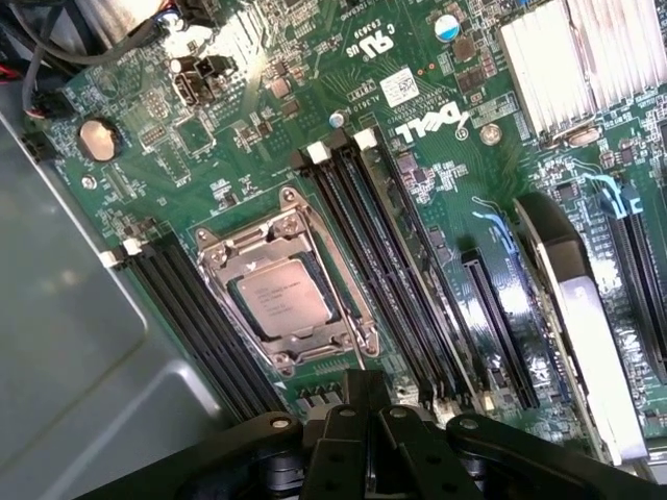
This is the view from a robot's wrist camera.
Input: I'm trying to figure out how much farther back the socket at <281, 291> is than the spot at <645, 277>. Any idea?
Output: 4.4 cm
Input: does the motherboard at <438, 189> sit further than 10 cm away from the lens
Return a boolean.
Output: true
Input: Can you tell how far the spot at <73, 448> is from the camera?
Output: 19.0 cm
